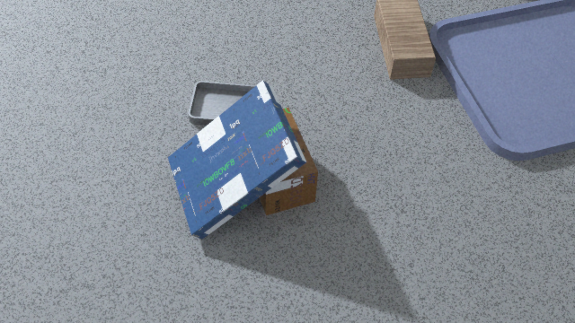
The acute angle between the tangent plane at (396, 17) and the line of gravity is 90 degrees.
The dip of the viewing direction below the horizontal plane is 54 degrees.
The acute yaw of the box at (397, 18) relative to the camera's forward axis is 7 degrees.
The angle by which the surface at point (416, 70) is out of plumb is 0 degrees.
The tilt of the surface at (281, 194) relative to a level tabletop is 90 degrees.
